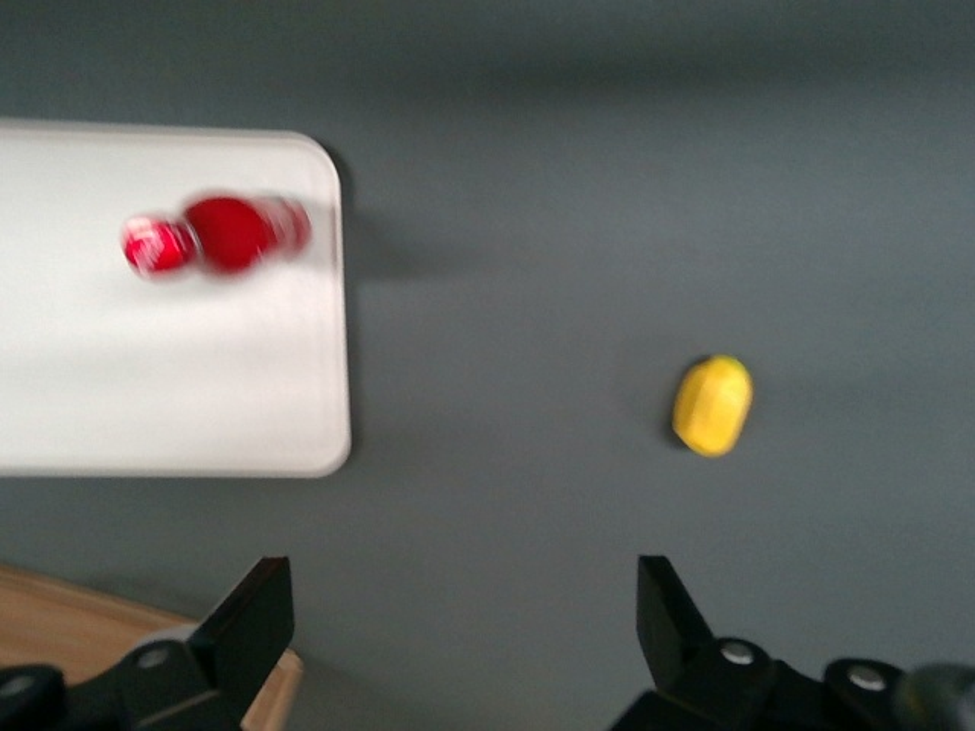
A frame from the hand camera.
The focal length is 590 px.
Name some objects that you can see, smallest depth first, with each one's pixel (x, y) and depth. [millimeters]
red bottle: [218, 233], 313 mm
yellow capsule: [713, 401], 459 mm
white tray: [105, 370], 463 mm
brown wooden board: [81, 632], 476 mm

